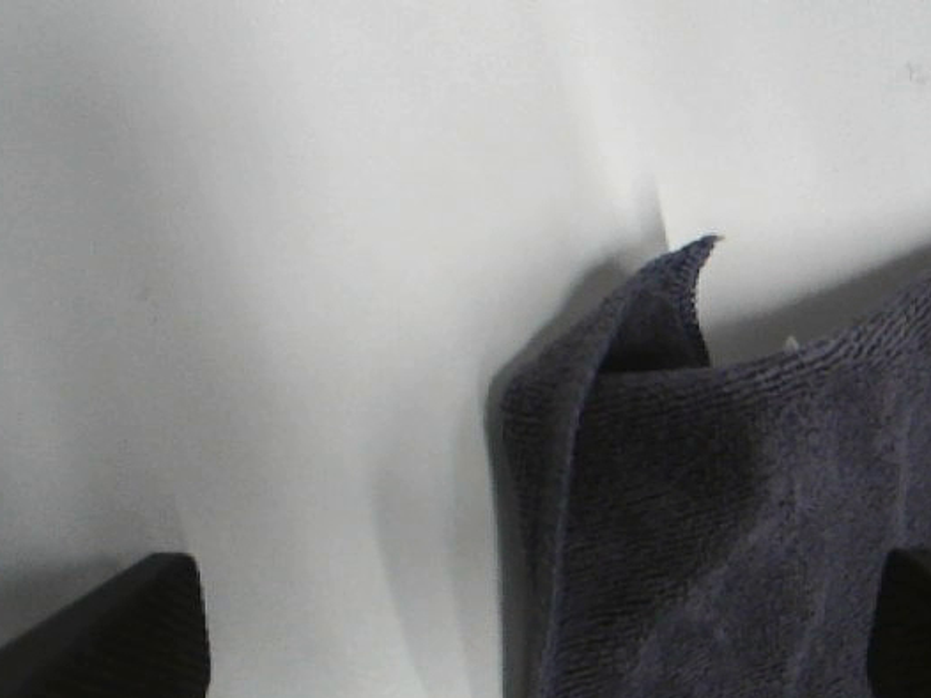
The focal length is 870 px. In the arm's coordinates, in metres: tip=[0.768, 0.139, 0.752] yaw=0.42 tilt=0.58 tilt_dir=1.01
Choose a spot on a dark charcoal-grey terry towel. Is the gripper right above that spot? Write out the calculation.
Dark charcoal-grey terry towel: at (712, 512)
Spot straight below the gripper: (447, 565)
Offset right in the picture ≈ 0.046 m
Offset up in the picture ≈ 0.008 m
Picture right, in the arm's axes = (cos(yaw), sin(yaw)) = (cos(0.42), sin(0.42)) = (0.913, 0.408)
Picture up, in the arm's axes = (-sin(yaw), cos(yaw)) = (-0.408, 0.913)
Move = offset right × picture right + offset up × picture up = 0.046 × (0.913, 0.408) + 0.008 × (-0.408, 0.913) = (0.039, 0.026) m
Goal = tip + move = (0.768, 0.139) + (0.039, 0.026) = (0.807, 0.165) m
Length of the move = √(0.039² + 0.026²) = 0.047 m
Lined up (within 0.02 m)? 0.047 ≥ 0.02, so no
